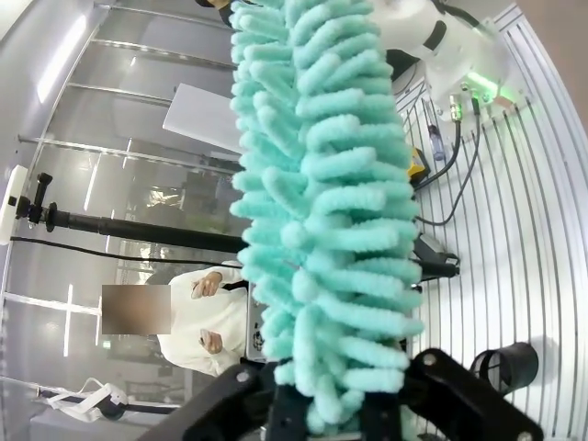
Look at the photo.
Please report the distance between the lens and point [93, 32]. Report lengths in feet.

about 9.2 feet

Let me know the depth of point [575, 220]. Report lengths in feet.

about 1.0 feet

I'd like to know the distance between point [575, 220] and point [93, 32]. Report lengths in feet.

about 13.7 feet

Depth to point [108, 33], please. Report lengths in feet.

about 9.4 feet

